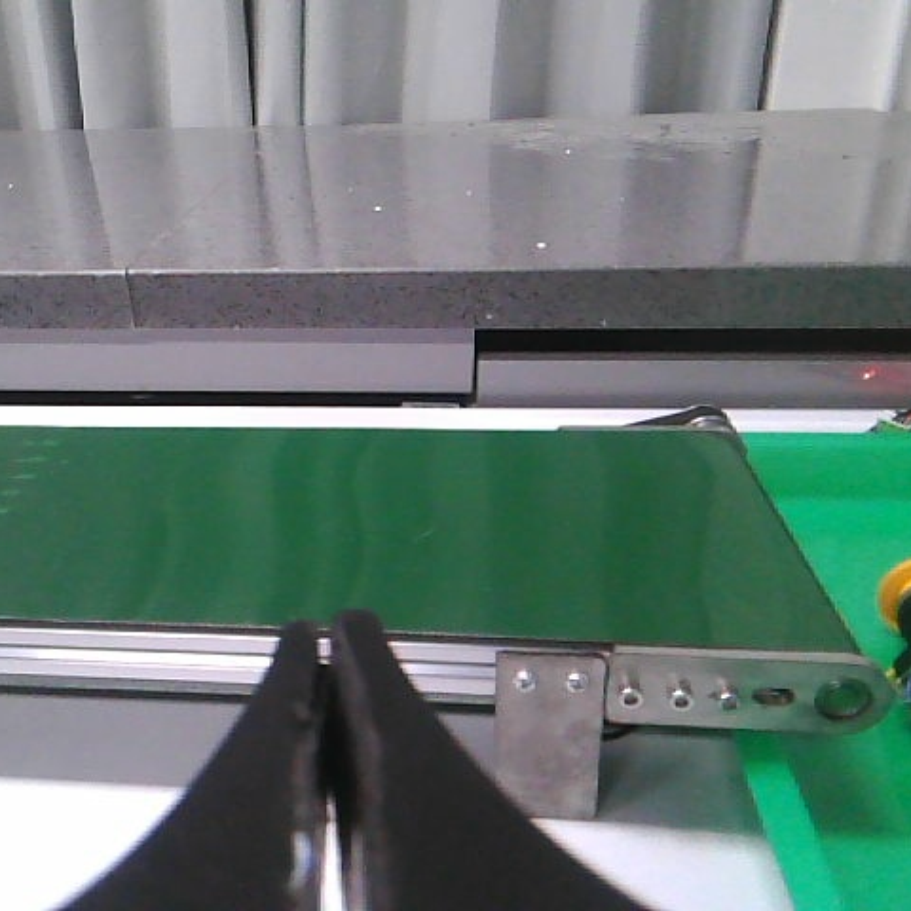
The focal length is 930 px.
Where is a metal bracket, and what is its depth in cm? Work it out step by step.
Location: (553, 729)
Endpoints: (493, 731), (601, 737)
Size in pixels = sqrt((601 - 493)**2 + (737 - 731)**2) = 108 px
Actual size ~ 3.4 cm
Distance = focal length * actual size / size in pixels = 930 * 3.4 / 108 = 29.3 cm
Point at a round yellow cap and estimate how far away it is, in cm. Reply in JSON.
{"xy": [910, 583], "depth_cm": 37.8}
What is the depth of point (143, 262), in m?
0.605
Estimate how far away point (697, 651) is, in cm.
28.6
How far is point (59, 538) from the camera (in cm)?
35.9
